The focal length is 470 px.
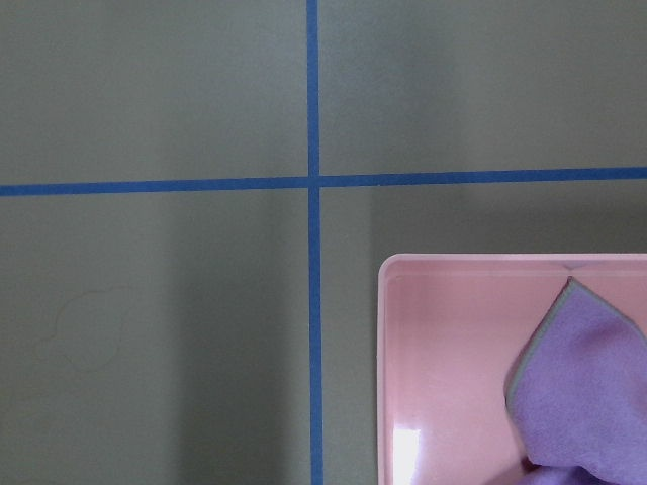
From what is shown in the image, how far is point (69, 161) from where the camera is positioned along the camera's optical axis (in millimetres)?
424

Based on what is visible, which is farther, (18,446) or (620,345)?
(18,446)

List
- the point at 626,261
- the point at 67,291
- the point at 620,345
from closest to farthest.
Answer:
the point at 626,261, the point at 620,345, the point at 67,291

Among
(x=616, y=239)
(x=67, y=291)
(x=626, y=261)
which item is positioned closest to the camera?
(x=626, y=261)

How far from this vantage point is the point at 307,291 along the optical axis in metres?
0.40

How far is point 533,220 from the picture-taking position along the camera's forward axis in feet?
1.29

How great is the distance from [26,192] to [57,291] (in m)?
0.10

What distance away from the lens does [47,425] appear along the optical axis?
1.324 ft

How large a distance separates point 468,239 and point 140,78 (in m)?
0.33

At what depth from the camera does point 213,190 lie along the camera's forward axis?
0.41m

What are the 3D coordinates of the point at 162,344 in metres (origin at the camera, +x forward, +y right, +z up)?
(0.403, -0.140, -0.089)

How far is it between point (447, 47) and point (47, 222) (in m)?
0.39

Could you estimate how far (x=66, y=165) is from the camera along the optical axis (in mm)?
424

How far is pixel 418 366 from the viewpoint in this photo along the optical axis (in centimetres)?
38.5

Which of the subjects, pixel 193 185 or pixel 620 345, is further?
pixel 193 185

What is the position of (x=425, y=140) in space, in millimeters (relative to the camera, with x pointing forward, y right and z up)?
(405, 87, 87)

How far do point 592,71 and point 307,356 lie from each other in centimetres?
34.5

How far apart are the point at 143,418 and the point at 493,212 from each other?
0.35 meters

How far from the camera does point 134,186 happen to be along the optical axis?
0.42 meters

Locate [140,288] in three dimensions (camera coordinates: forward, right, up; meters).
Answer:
(0.409, -0.162, -0.042)

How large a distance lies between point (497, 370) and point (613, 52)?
289 millimetres

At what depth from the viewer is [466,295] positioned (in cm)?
38.7

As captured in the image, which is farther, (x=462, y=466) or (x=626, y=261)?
(x=462, y=466)
